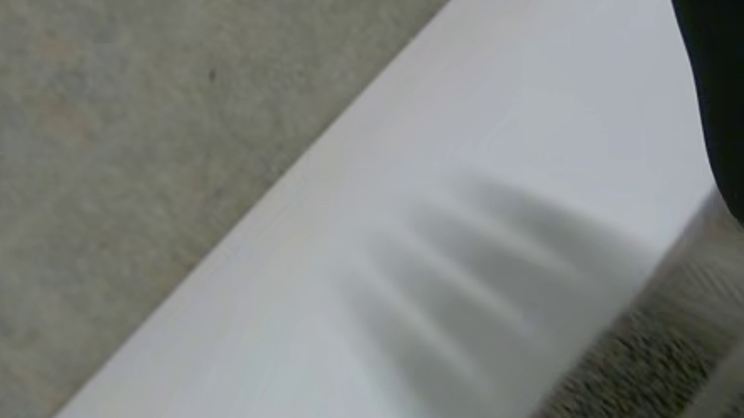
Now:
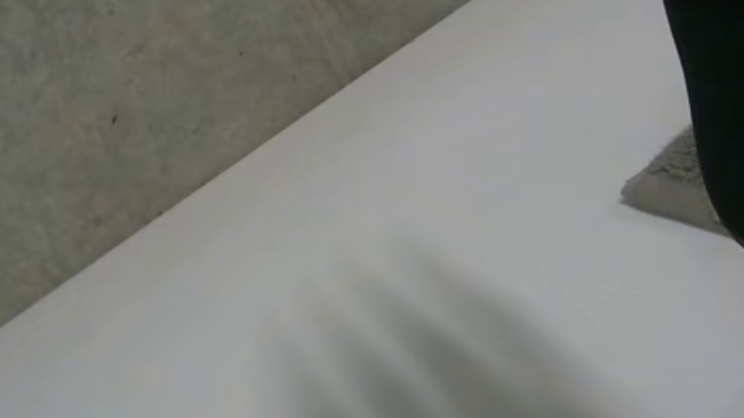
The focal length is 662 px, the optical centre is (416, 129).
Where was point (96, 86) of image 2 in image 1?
[186, 41]
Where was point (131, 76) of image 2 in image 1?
[221, 23]
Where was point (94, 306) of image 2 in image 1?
[243, 283]
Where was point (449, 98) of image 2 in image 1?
out of view
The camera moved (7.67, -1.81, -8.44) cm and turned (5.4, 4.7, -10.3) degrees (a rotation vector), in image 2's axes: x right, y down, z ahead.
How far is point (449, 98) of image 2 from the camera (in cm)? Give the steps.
In image 1: out of view, so can't triangulate
Depth: about 52.4 cm
